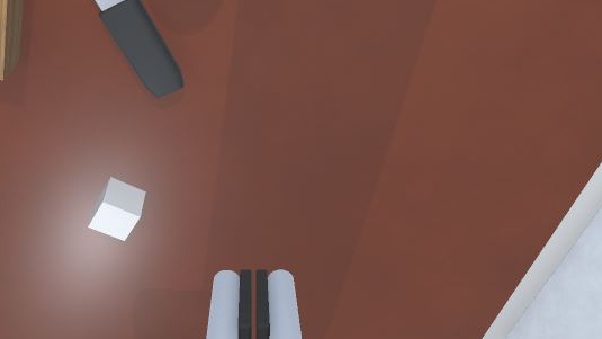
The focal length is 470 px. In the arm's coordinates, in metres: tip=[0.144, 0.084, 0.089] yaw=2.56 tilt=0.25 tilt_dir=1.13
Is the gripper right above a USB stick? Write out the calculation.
USB stick: at (135, 33)
Where the gripper would land: (241, 70)
Error right in the picture ≈ -0.040 m
Error up in the picture ≈ 0.021 m
Picture right, in the arm's axes = (cos(yaw), sin(yaw)) = (cos(2.56), sin(2.56)) = (-0.836, 0.549)
Picture up, in the arm's axes = (-sin(yaw), cos(yaw)) = (-0.549, -0.836)
Move = error right * picture right + error up * picture up = -0.040 * (-0.836, 0.549) + 0.021 * (-0.549, -0.836) = (0.022, -0.040) m
Goal = tip + move = (0.144, 0.084) + (0.022, -0.040) = (0.166, 0.044) m
Distance to move = sqrt(0.022^2 + (-0.040)^2) = 0.046 m
Lined up (within 0.02 m)? 0.046 >= 0.02, so no
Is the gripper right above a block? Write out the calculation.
Block: at (117, 210)
Where the gripper would land: (241, 70)
Error right in the picture ≈ -0.062 m
Error up in the picture ≈ -0.061 m
Picture right, in the arm's axes = (cos(yaw), sin(yaw)) = (cos(2.56), sin(2.56)) = (-0.836, 0.549)
Picture up, in the arm's axes = (-sin(yaw), cos(yaw)) = (-0.549, -0.836)
Move = error right * picture right + error up * picture up = -0.062 * (-0.836, 0.549) + (-0.061) * (-0.549, -0.836) = (0.085, 0.017) m
Goal = tip + move = (0.144, 0.084) + (0.085, 0.017) = (0.229, 0.101) m
Distance to move = sqrt(0.085^2 + 0.017^2) = 0.087 m
Lined up (within 0.02 m)? 0.087 >= 0.02, so no
